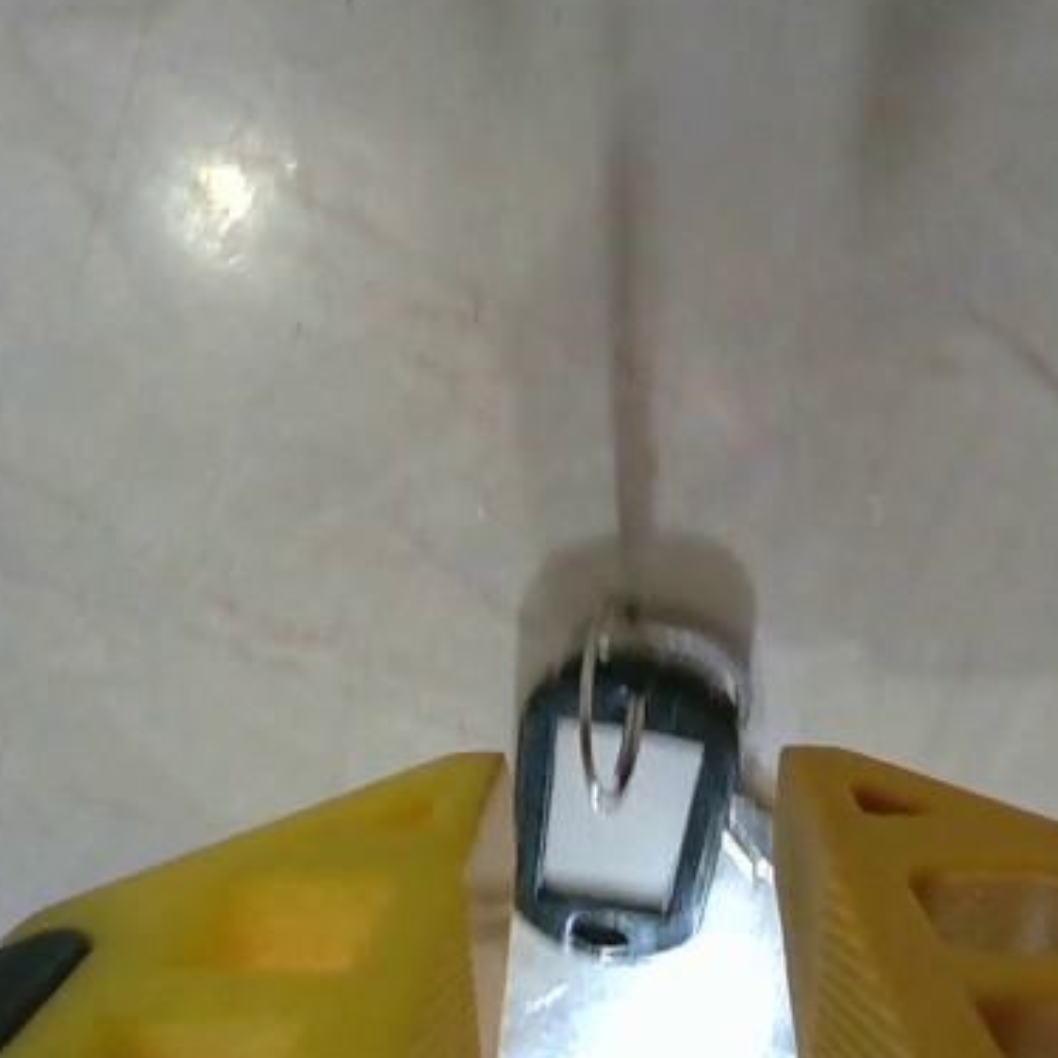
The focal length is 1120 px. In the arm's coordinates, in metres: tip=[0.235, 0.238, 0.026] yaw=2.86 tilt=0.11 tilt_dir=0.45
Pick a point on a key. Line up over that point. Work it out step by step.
Key: pixel (620, 816)
Going straight down, the gripper lands at: (651, 692)
Offset right in the image ≈ -0.004 m
Offset up in the image ≈ -0.022 m
Image right, in the arm's axes = (cos(yaw), sin(yaw)) = (cos(2.86), sin(2.86)) = (-0.961, 0.278)
Image up, in the arm's axes = (-sin(yaw), cos(yaw)) = (-0.278, -0.961)
Move = offset right · image right + offset up · image up = -0.004 · (-0.961, 0.278) + (-0.022) · (-0.278, -0.961) = (0.010, 0.020) m
New position = tip + move = (0.235, 0.238) + (0.010, 0.020) = (0.245, 0.258) m
Distance to move = √(0.010² + 0.020²) = 0.022 m
Already lined up (within 0.02 m)? 0.022 ≥ 0.02, so no
